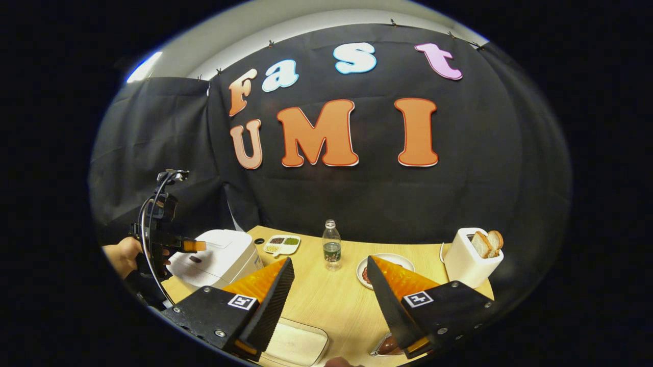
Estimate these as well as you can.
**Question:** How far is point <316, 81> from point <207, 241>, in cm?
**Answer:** It comes to 79.6 cm.

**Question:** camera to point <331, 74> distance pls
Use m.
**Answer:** Its depth is about 0.525 m.

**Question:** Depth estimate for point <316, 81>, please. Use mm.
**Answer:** Around 554 mm.

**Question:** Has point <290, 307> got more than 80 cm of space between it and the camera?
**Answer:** No.

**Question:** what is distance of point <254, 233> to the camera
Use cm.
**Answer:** About 82.1 cm from the camera.

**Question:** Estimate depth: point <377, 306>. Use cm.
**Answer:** Maybe 32.4 cm.

